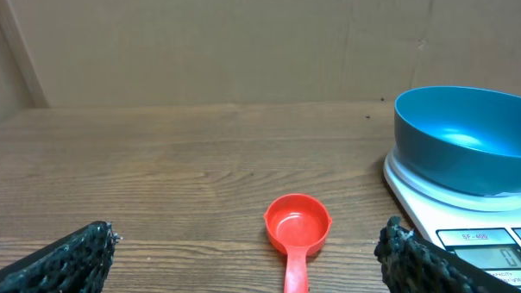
Quick check: fingertips to the red scoop near [298, 219], along the approach axis, how far in inches? Tell me briefly.
The red scoop near [298, 219]: 6.5in.
Fingertips to the blue bowl near [459, 123]: how far in inches? Tell me briefly.
My estimate: 15.6in.
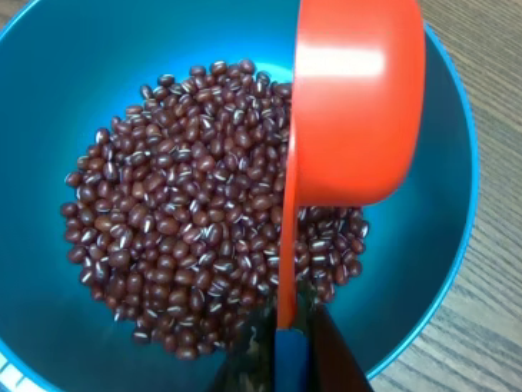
Quick check: fingertips to the bowl near [183, 2], along the approach axis, how far in inches? Tell me briefly.
The bowl near [183, 2]: 5.1in.
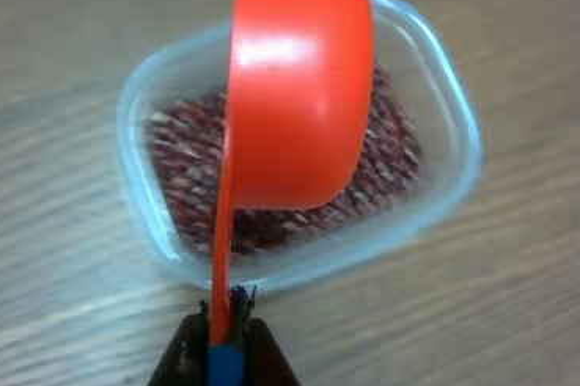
Quick check: fingertips to the scoop near [302, 50], along the approach axis, how far in inches? Tell me briefly.
The scoop near [302, 50]: 1.0in.
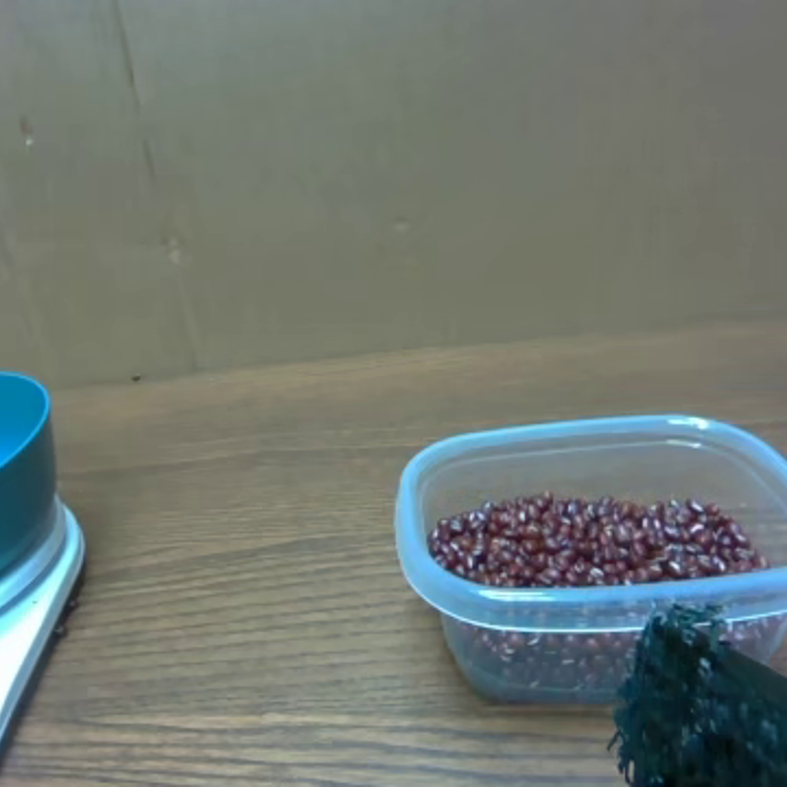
Quick check: fingertips to the bowl near [543, 641], along the approach axis, how far in inches? Tell me briefly.
The bowl near [543, 641]: 4.8in.
